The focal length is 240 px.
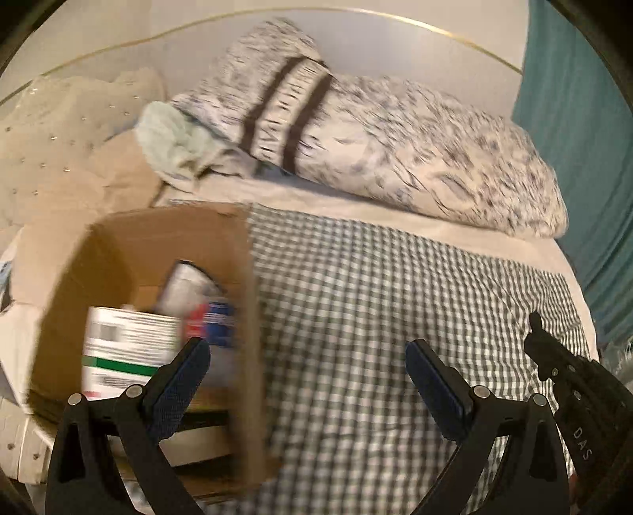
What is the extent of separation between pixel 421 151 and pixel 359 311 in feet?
1.173

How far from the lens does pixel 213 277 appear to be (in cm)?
33.3

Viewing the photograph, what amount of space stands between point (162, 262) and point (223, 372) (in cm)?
20.5

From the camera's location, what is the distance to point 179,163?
47.7 centimetres

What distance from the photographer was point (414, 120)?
1.470 feet

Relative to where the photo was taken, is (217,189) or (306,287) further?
(217,189)

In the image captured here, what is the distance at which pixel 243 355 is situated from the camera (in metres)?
0.163

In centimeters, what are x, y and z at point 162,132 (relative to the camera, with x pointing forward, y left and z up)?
(46.1, 36.5, 34.9)

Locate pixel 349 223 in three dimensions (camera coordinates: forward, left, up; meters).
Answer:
(0.468, -0.082, 0.094)

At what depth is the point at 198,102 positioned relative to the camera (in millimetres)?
431

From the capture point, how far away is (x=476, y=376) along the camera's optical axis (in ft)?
0.911

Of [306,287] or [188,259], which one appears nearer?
[188,259]

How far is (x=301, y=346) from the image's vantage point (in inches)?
12.03

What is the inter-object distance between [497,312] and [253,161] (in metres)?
0.628

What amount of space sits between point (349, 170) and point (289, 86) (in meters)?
0.225

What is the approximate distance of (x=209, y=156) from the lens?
0.520 meters

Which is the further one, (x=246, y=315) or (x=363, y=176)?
(x=363, y=176)

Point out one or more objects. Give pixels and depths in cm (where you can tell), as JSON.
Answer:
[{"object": "checked blanket", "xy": [376, 301], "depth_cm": 36.5}, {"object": "pale green cloth", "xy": [170, 139], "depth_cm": 46.9}, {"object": "open cardboard box", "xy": [245, 301], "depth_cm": 19.0}, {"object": "grey packet", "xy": [186, 285], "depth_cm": 27.2}, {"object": "teal curtain", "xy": [586, 139]}, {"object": "beige studded cushion", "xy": [59, 131]}]
